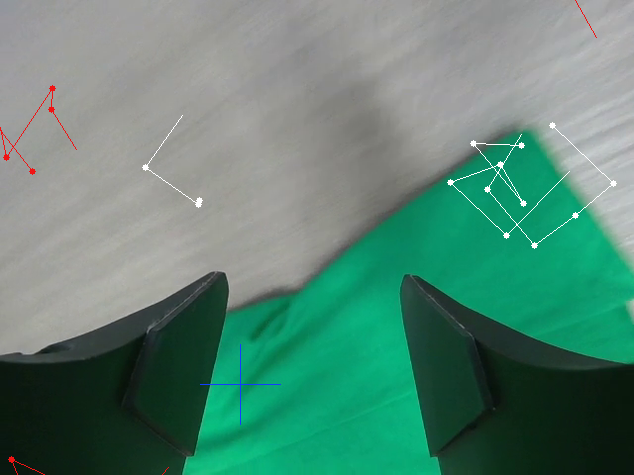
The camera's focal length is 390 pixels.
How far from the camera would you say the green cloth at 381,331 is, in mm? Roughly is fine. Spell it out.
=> Two hundred forty millimetres
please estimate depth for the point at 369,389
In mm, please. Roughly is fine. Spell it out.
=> Two hundred fifty-two millimetres
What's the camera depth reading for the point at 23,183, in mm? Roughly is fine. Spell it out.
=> Two hundred eighty-nine millimetres
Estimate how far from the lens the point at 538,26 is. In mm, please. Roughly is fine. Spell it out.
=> One hundred eighty-three millimetres
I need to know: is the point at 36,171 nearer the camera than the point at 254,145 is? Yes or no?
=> No
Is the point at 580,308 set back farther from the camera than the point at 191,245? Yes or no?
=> No
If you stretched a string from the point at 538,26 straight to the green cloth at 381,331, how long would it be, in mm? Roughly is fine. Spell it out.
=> One hundred eighty-two millimetres
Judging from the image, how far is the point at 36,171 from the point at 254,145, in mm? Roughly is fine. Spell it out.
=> One hundred seventy-five millimetres
